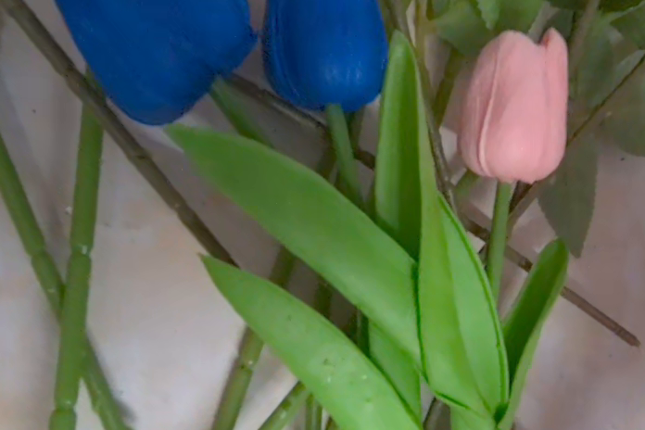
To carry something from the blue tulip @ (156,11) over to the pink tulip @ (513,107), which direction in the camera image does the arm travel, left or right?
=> right
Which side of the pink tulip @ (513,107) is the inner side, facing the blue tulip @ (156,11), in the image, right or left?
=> left
